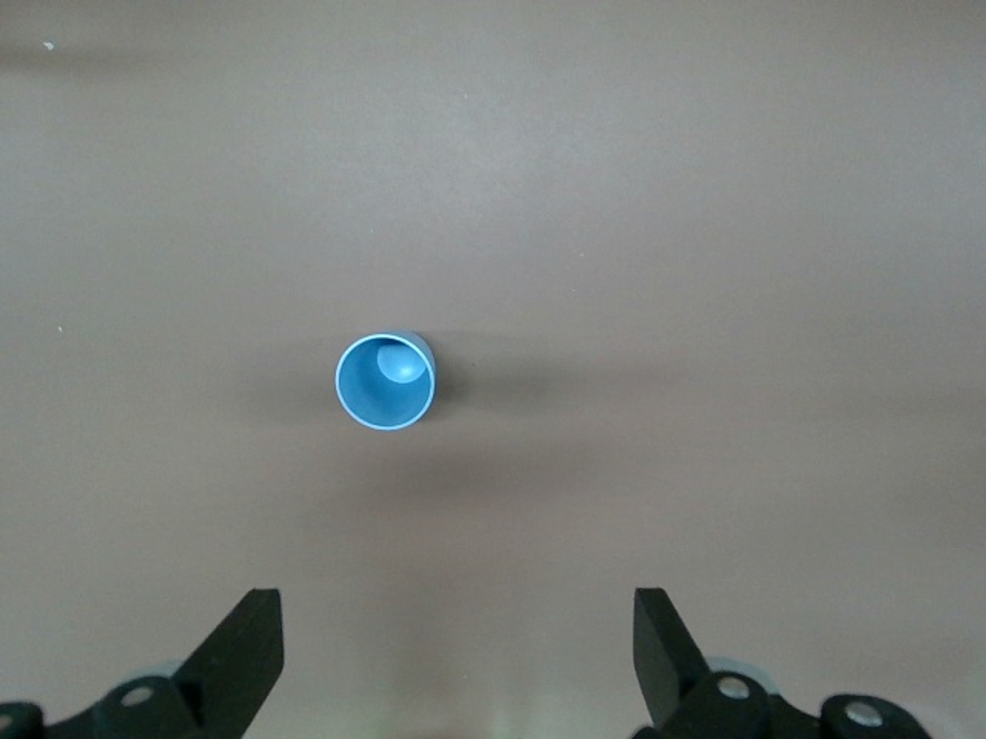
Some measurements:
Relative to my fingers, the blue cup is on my left.
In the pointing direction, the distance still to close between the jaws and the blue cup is 0.416 m.
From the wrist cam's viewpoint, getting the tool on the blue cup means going up.
